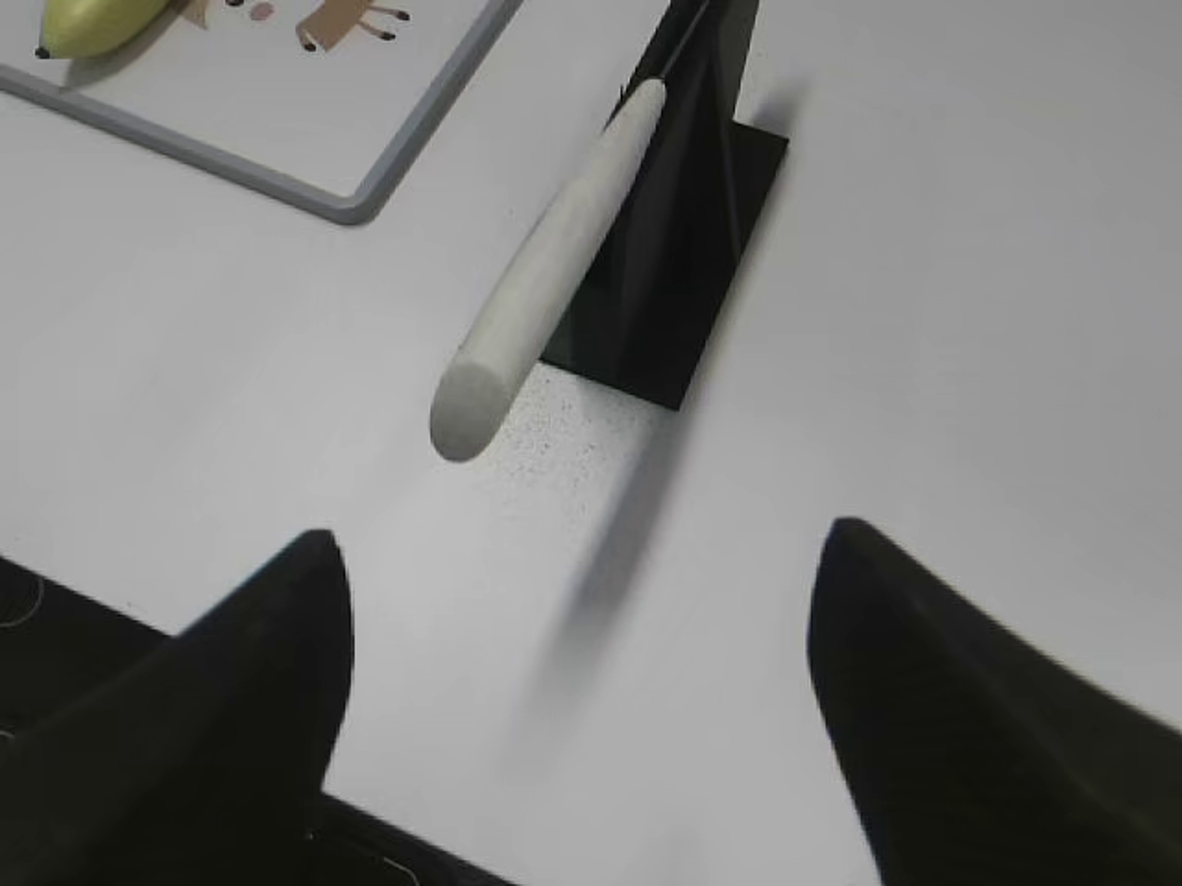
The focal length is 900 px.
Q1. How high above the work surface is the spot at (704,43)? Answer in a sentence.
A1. Relative to the work surface, the height of the spot at (704,43) is 12.5 cm.

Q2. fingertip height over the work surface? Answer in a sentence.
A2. The tool tip's height over the work surface is 22.5 cm.

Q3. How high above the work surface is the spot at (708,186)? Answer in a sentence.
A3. Measured up from the work surface, the spot at (708,186) is at 5.6 cm.

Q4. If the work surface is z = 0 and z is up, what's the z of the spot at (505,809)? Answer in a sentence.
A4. The spot at (505,809) is 0.0 cm above the work surface.

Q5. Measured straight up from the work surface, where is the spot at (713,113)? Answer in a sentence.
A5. Relative to the work surface, the height of the spot at (713,113) is 9.5 cm.

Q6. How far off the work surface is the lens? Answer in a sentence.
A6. The camera is 34.6 cm above the work surface.

